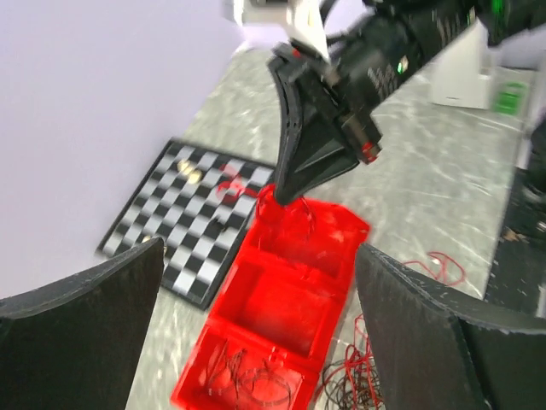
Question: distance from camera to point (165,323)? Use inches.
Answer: Depth: 24.4 inches.

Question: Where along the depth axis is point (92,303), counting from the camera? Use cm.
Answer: The depth is 9.0 centimeters.

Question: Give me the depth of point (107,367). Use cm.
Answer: Roughly 9.8 centimeters from the viewpoint.

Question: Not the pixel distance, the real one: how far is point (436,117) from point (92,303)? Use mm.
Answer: Around 695 millimeters, point to point.

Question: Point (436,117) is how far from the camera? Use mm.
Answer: Around 644 millimeters.

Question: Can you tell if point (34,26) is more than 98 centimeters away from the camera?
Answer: no

